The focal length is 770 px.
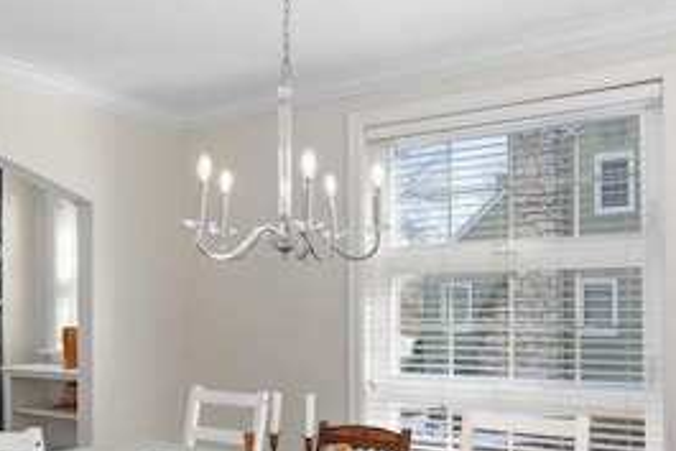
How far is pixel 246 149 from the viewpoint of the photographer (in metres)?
4.61

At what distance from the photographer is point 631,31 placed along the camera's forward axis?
337 cm

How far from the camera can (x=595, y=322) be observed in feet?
11.1

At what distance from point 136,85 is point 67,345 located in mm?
2017

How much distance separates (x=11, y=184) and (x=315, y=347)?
3.01 m

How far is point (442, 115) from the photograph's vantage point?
3.87m

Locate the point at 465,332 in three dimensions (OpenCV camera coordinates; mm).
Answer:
(623, 533, 3736)

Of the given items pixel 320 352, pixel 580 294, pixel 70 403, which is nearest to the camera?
pixel 580 294

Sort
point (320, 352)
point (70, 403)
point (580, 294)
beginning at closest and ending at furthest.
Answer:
1. point (580, 294)
2. point (320, 352)
3. point (70, 403)

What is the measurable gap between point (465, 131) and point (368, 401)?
1455 mm

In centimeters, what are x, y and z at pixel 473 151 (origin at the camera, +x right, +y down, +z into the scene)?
(66, -34, 382)

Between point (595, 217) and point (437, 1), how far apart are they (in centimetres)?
116

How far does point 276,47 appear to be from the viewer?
3.76 m

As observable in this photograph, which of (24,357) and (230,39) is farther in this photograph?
(24,357)

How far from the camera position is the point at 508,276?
11.9ft

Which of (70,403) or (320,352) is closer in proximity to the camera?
(320,352)

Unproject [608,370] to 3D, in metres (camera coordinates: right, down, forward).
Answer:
(1.18, 0.64, 3.33)

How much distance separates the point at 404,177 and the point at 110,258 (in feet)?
5.67

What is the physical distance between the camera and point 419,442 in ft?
12.5

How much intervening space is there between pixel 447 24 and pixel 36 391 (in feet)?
13.1

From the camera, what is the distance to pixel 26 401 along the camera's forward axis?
5.55 meters

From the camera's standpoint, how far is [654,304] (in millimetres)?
3253

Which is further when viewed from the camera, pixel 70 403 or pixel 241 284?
pixel 70 403
